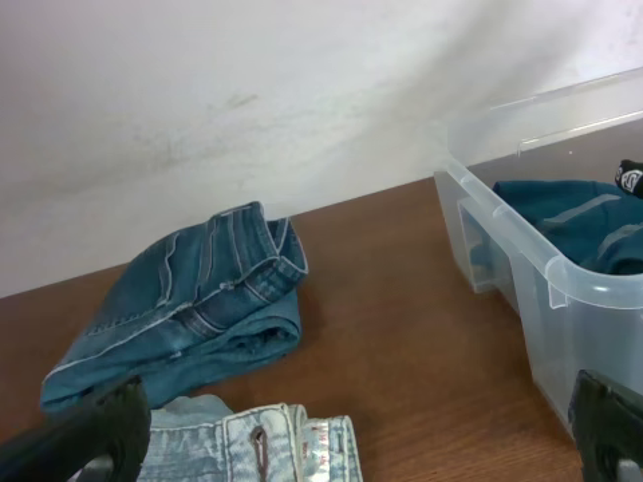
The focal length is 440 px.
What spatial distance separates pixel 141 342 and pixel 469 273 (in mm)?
283

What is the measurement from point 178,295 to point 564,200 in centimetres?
34.7

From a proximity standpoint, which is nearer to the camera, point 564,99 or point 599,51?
point 564,99

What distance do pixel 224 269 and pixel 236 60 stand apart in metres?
0.275

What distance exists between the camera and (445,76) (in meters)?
0.568

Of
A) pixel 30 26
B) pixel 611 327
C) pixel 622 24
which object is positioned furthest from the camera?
pixel 622 24

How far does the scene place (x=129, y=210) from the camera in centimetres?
61.8

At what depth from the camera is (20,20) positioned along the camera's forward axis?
514mm

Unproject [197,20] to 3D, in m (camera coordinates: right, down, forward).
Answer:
(-0.143, -0.258, 0.522)

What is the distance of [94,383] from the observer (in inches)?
14.38

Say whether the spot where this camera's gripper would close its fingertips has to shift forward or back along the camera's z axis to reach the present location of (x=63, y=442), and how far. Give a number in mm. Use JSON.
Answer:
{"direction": "back", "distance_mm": 22}

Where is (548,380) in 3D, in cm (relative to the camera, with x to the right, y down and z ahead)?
(14.1, 8.7, 25.7)

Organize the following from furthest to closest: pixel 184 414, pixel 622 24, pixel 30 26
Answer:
1. pixel 622 24
2. pixel 30 26
3. pixel 184 414

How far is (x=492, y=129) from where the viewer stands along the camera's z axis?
0.374m

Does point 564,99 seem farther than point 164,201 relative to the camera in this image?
No

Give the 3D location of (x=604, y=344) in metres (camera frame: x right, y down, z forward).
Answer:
(0.127, 0.047, 0.183)

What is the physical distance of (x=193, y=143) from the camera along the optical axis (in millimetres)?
584

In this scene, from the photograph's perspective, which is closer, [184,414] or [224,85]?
[184,414]

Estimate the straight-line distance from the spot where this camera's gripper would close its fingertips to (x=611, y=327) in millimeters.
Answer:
141

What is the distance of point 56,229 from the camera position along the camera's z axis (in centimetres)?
62.2

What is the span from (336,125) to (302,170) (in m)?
0.079

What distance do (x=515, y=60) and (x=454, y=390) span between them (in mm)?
473

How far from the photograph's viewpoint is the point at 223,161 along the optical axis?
596mm

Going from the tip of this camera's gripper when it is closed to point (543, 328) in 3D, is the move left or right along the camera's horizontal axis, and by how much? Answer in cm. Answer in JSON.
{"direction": "right", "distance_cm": 11.6}

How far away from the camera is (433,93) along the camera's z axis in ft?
1.891

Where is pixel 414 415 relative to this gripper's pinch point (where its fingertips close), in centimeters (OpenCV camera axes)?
(5.5, 8.4, 19.2)

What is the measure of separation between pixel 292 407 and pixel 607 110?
0.374m
